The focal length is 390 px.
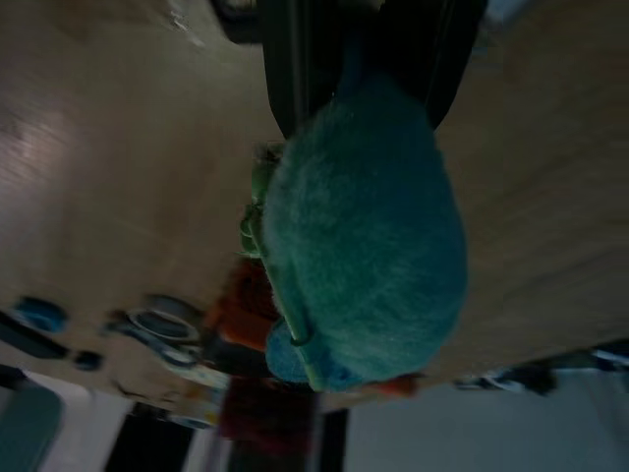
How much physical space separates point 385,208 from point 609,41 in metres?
0.18

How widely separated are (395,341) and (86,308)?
566 millimetres

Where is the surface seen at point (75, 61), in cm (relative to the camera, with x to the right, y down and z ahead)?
(-13.3, -10.0, 21.3)

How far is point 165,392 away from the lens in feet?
2.96

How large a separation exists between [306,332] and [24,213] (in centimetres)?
39.3

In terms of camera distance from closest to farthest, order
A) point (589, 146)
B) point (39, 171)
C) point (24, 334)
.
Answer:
point (589, 146) → point (39, 171) → point (24, 334)

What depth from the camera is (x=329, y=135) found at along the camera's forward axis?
0.219ft

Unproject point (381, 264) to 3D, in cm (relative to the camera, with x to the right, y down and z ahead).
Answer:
(1.1, 0.3, 6.4)

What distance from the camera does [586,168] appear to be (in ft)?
0.74

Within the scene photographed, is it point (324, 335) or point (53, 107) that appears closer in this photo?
point (324, 335)

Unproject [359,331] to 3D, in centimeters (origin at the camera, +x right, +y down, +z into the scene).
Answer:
(0.8, 1.6, 7.0)

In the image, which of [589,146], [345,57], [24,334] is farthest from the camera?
[24,334]

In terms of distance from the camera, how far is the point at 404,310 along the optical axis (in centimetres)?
6.6

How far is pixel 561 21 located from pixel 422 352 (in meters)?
0.17

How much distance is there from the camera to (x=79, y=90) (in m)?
0.23

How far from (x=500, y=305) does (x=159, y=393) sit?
833 millimetres

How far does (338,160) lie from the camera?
0.07 m

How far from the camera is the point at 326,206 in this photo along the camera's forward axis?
6.5 centimetres

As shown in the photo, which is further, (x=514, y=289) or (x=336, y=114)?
(x=514, y=289)

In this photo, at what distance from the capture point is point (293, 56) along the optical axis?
2.45 inches

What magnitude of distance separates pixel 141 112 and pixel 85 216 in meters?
0.16

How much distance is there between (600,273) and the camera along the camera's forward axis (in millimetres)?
311

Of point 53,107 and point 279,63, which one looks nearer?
point 279,63
